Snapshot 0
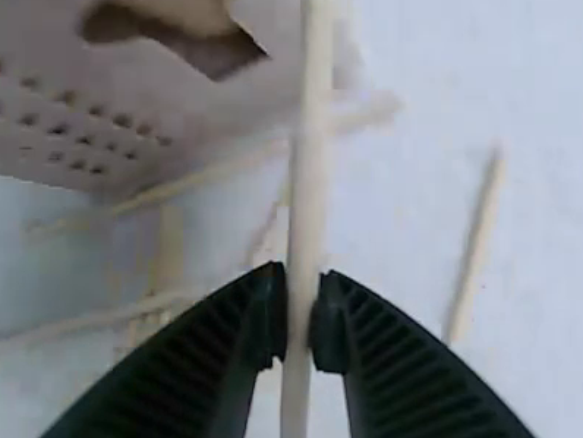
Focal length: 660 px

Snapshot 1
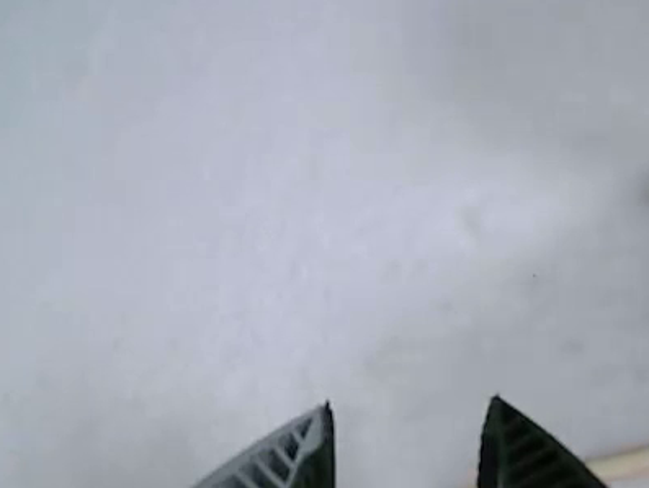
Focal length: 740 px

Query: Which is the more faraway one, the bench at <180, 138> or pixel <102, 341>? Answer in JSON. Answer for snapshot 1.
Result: {"answer": "bench at <180, 138>"}
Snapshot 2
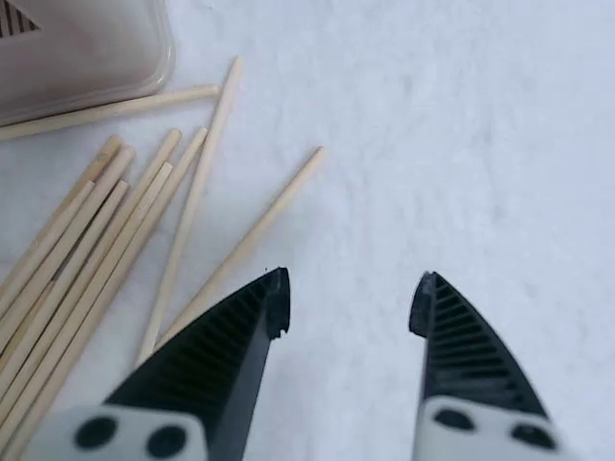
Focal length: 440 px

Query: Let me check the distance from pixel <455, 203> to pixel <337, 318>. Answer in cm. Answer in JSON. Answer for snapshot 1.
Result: {"answer_cm": 4.8}
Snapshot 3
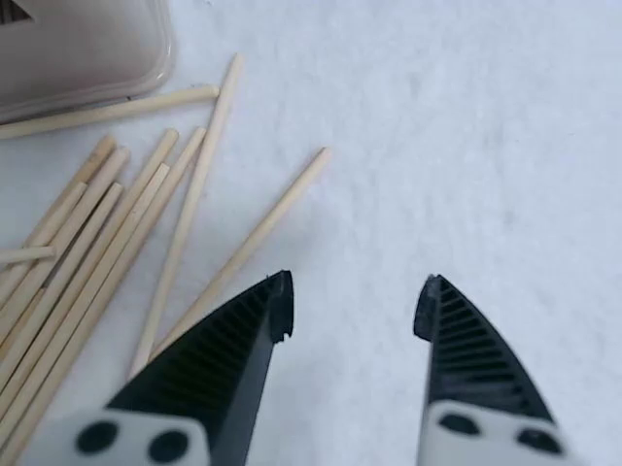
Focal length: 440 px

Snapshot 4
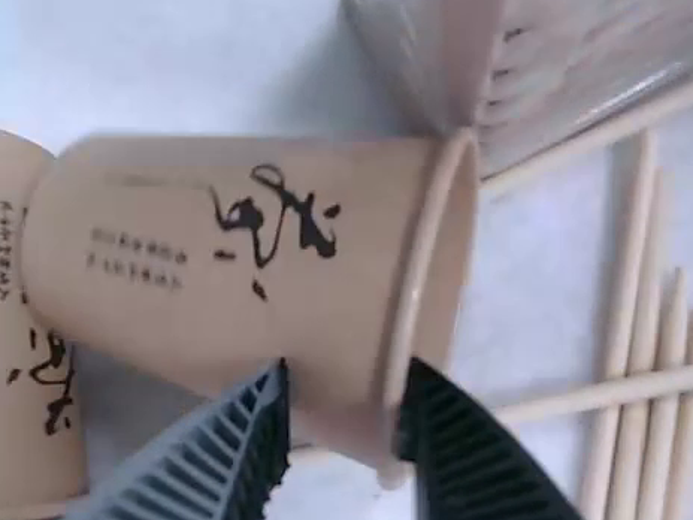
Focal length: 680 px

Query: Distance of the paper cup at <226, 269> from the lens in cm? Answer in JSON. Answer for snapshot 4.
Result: {"answer_cm": 12.4}
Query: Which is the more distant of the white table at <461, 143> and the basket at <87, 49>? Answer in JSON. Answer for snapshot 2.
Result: {"answer": "white table"}
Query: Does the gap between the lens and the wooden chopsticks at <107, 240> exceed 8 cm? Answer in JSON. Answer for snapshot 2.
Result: {"answer": true}
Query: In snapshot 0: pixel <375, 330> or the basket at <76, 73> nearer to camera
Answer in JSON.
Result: {"answer": "pixel <375, 330>"}
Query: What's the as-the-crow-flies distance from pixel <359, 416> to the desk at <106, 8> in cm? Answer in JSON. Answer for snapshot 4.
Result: {"answer_cm": 13.3}
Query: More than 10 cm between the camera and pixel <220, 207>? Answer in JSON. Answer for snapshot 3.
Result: {"answer": true}
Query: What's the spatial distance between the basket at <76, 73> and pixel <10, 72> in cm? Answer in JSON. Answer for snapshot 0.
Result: {"answer_cm": 1.9}
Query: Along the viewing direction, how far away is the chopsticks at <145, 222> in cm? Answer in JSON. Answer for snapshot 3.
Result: {"answer_cm": 19.2}
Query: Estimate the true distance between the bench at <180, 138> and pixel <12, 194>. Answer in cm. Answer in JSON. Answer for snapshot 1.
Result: {"answer_cm": 5.9}
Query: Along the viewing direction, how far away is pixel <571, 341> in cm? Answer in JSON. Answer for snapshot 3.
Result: {"answer_cm": 19.7}
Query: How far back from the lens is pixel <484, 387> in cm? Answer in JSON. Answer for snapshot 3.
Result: {"answer_cm": 8.5}
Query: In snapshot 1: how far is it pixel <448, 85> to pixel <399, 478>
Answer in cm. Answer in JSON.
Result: {"answer_cm": 12.3}
